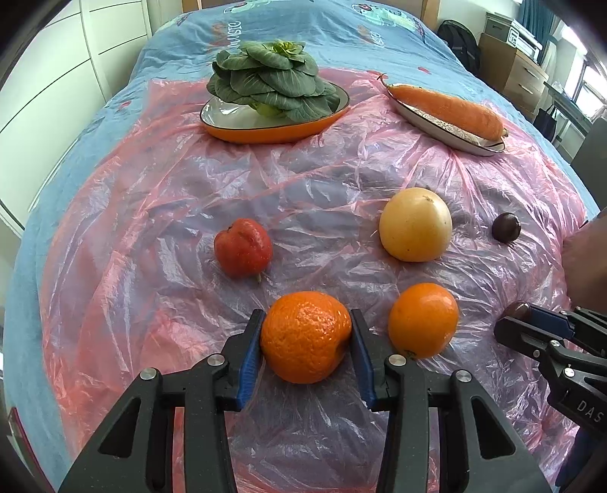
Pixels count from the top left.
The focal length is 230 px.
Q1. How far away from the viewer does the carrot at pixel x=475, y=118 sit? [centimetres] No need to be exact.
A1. 21 cm

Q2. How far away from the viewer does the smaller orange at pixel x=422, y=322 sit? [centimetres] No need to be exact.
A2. 10 cm

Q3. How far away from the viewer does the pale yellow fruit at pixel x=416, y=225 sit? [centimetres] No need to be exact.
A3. 13 cm

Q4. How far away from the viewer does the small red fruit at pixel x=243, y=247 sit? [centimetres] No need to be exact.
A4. 12 cm

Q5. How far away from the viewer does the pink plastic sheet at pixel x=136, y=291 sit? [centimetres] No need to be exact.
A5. 11 cm

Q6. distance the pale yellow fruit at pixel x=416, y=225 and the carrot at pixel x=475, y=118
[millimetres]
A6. 242 mm

